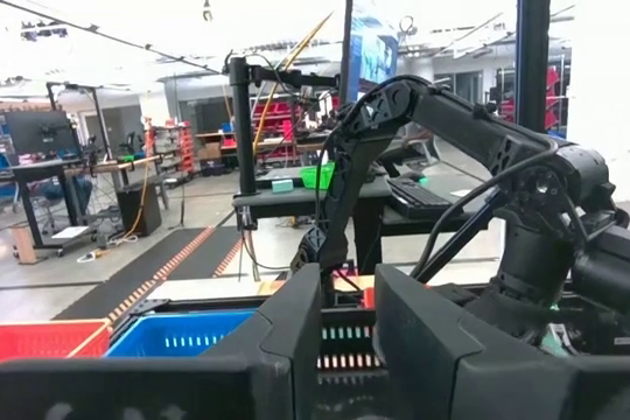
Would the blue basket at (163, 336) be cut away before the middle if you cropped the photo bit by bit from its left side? Yes.
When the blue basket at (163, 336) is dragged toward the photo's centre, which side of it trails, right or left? Left.
